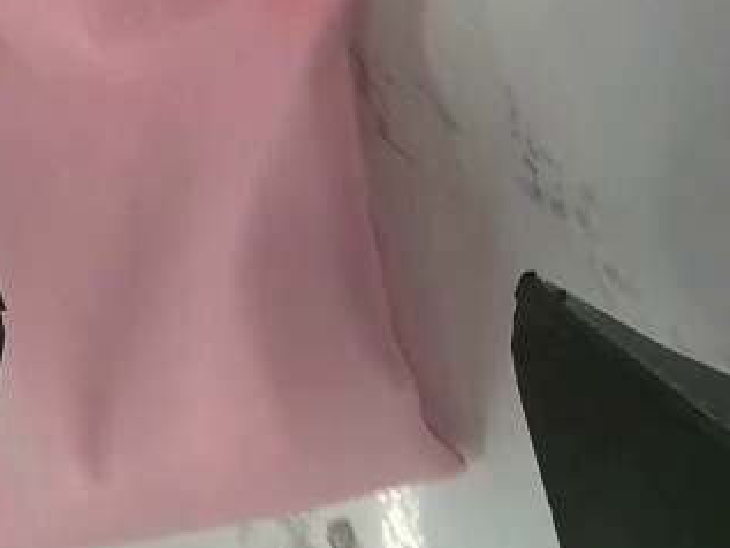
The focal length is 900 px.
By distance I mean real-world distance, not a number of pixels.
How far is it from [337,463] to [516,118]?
88 millimetres

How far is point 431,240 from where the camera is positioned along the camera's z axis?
0.22m

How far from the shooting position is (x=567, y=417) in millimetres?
131

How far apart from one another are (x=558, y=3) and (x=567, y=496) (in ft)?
0.40

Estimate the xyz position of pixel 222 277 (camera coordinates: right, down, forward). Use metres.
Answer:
(-0.032, 0.001, 0.199)

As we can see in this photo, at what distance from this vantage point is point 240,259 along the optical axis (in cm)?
19.8

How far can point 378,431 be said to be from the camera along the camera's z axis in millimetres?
199

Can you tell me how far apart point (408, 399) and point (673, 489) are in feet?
0.34

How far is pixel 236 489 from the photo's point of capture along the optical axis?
204mm

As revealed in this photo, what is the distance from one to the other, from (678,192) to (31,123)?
0.15 metres

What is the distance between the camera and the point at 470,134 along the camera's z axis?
0.22 m

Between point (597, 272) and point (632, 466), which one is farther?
point (597, 272)

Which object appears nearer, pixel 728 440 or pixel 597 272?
pixel 728 440

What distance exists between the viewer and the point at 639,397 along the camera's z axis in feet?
0.35

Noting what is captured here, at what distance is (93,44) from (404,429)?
119 mm

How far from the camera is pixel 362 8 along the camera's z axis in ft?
0.74

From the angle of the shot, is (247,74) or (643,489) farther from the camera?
(247,74)

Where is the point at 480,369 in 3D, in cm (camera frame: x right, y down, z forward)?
(2.6, 2.1, 21.3)

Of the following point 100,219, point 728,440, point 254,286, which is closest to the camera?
point 728,440

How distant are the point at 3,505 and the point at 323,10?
0.14 meters

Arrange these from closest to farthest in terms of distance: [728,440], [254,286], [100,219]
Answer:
1. [728,440]
2. [254,286]
3. [100,219]

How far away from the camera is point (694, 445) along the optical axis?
9.4 cm

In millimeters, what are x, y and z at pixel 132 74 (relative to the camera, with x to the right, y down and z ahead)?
(-58, -50, 218)
